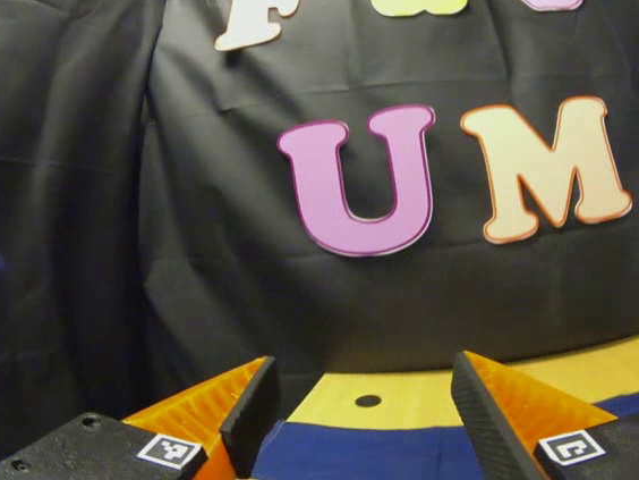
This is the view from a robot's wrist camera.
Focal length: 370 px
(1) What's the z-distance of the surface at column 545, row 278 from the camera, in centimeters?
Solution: 57.6 centimeters
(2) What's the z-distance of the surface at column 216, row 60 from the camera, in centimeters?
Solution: 71.4 centimeters
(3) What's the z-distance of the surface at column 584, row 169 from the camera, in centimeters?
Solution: 53.3 centimeters
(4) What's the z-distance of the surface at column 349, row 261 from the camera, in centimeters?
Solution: 68.4 centimeters
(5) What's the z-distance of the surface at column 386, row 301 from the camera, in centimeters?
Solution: 68.1 centimeters
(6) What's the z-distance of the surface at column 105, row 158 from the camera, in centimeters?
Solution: 69.9 centimeters
